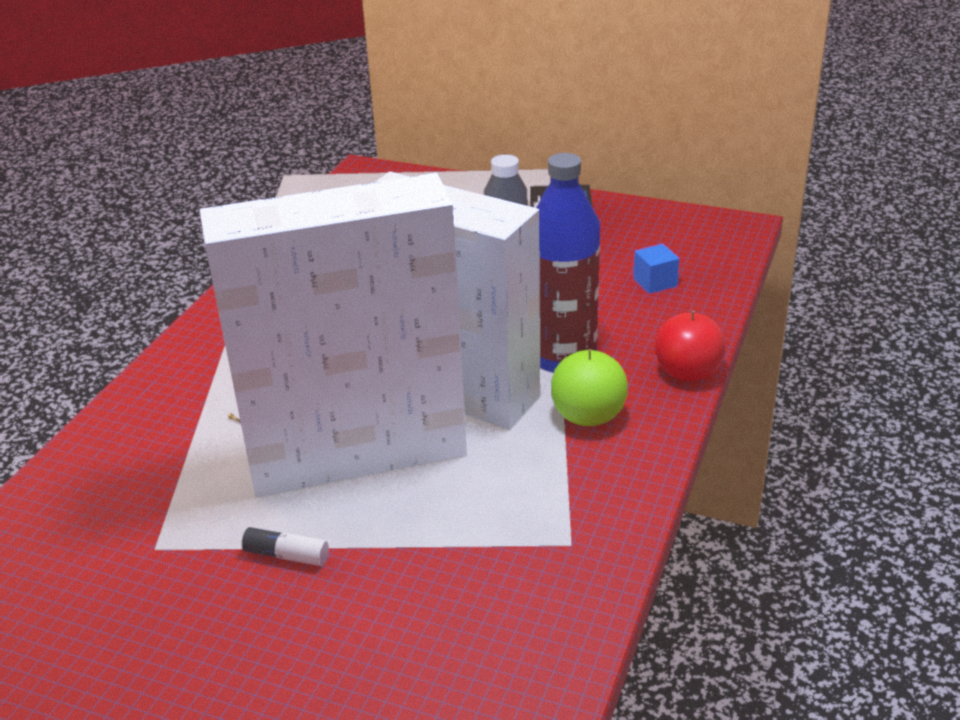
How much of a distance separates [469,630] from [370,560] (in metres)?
0.11

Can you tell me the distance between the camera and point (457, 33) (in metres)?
1.56

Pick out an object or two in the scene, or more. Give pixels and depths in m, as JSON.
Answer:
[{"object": "bottle", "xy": [567, 265], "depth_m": 1.104}, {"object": "battery", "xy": [285, 546], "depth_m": 0.967}]

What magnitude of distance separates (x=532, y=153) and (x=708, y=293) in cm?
43.5

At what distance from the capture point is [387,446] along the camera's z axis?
1.05 metres

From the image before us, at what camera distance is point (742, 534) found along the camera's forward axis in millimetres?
1846

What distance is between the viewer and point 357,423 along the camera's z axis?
1.03m

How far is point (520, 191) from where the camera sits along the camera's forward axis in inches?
51.50

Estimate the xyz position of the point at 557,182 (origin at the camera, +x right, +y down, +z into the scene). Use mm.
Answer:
(71, -163, 1080)

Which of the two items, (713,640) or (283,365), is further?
(713,640)

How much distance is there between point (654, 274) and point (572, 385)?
26.1 centimetres

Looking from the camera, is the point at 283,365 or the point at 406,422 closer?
the point at 283,365

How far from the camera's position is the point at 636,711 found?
1581 millimetres

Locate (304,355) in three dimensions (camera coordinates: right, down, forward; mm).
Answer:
(-145, -4, 973)

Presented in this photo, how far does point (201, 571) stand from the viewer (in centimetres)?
97.3

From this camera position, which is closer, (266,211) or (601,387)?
(266,211)

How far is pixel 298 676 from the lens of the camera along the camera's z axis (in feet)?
2.89

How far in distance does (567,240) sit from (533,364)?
12.1 centimetres
